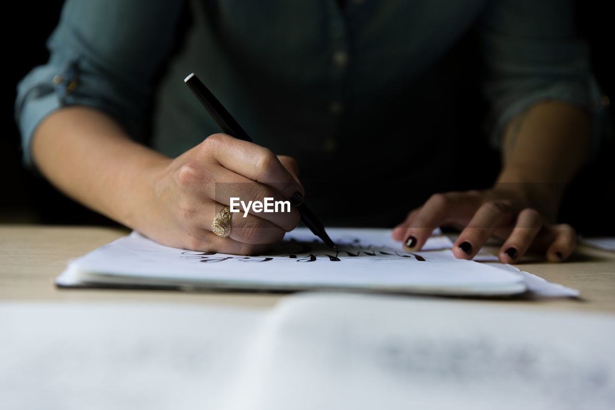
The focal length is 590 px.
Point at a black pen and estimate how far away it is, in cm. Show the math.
Location: (241, 134)
Opposite edges: (188, 76), (336, 251)
Span in the image = sqrt((336 - 188)^2 + (251 - 76)^2) = 229 px
Actual span ≈ 15.0 cm
Depth = focal length * actual span / span in the image = 590 * 15.0 / 229 = 38.6 cm
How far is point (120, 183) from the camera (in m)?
0.433
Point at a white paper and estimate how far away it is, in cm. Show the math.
Location: (296, 265)
Opposite edges: (71, 265), (522, 280)
Span in the image = sqrt((522 - 71)^2 + (280 - 265)^2) = 451 px
Actual span ≈ 24.9 cm
Depth = focal length * actual span / span in the image = 590 * 24.9 / 451 = 32.6 cm
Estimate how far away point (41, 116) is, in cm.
51.2
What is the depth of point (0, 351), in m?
0.259
